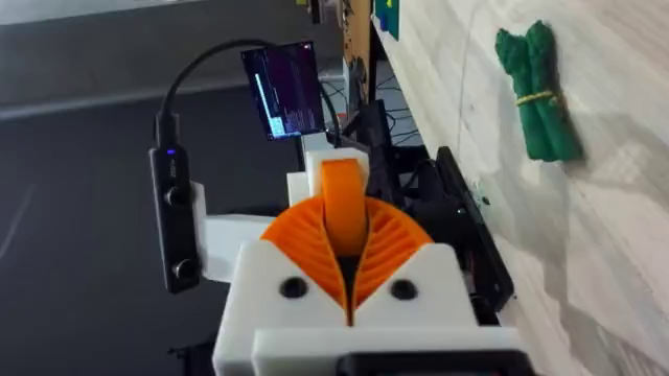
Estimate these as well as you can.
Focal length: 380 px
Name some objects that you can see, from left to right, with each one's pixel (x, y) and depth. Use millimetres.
1. computer monitor: [283, 79], 2138 mm
2. green cloth bundle: [530, 59], 263 mm

